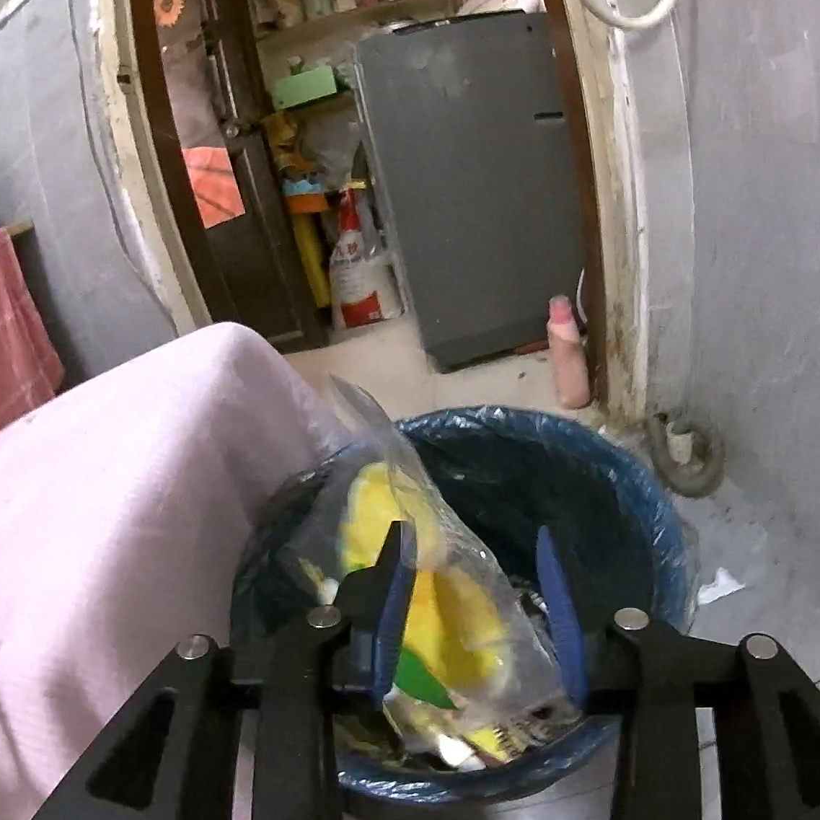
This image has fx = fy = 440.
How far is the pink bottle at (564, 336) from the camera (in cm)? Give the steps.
Physical size ~ 24.2 cm
Opposite edges: (558, 295), (576, 409)
Size in the image = sqrt((576 - 558)**2 + (409 - 295)**2) = 115 px
Depth = focal length * physical size / size in the image = 440 * 24.2 / 115 = 92.6 cm
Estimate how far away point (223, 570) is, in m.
0.20
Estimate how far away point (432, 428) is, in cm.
33.6
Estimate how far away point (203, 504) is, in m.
0.19
